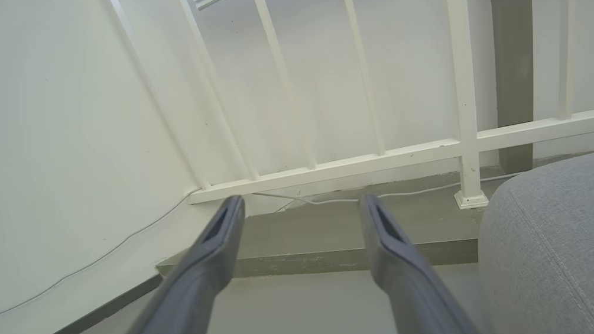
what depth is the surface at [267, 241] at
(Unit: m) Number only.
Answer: 0.869
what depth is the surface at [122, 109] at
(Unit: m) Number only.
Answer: 0.814
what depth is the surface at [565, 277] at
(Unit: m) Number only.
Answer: 0.250
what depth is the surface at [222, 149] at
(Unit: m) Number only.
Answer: 0.979
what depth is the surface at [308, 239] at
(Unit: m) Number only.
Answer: 0.816
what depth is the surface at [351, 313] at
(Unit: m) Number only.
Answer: 0.634
